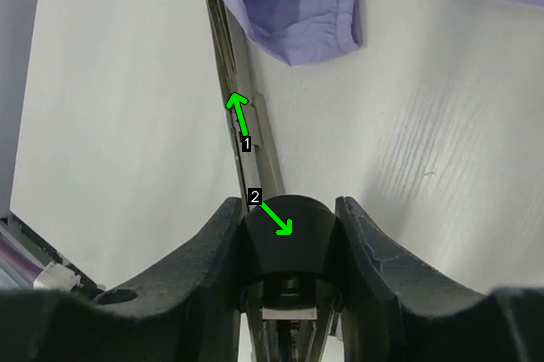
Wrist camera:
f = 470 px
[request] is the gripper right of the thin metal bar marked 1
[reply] Yes.
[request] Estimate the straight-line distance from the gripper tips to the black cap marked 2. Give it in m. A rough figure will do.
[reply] Approx. 0.02 m.
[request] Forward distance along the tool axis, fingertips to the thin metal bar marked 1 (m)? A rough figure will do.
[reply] Approx. 0.24 m.
